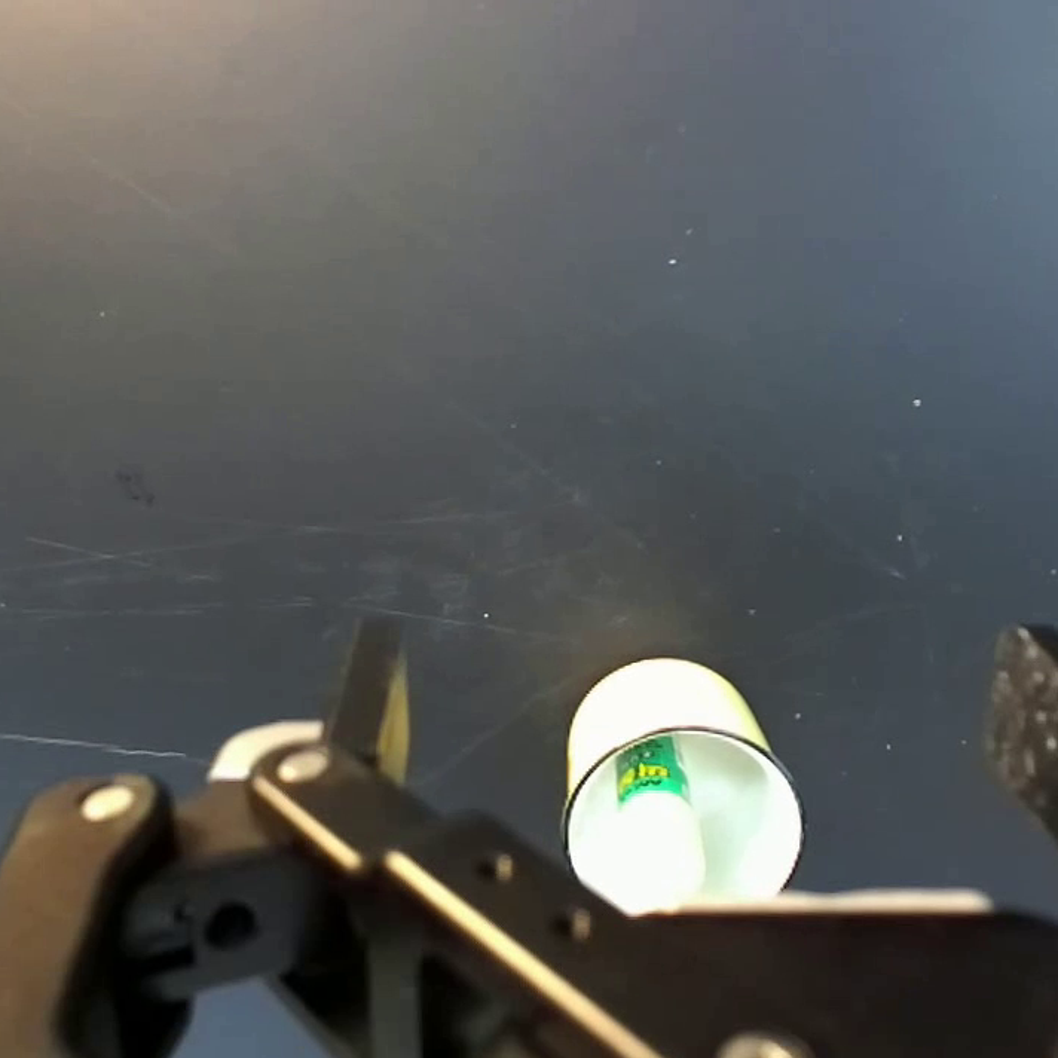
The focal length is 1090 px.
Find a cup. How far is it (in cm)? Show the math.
Location: (673, 691)
Edge pixels: (568, 792), (786, 771)
Apparent size = √((786 - 568)² + (792 - 771)²) = 219 px
Real size ≈ 8.5 cm
Distance = focal length × real size / apparent size = 1090 × 8.5 / 219 = 42.3 cm
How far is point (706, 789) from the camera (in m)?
0.449
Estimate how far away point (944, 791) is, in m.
0.514
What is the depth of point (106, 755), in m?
0.526
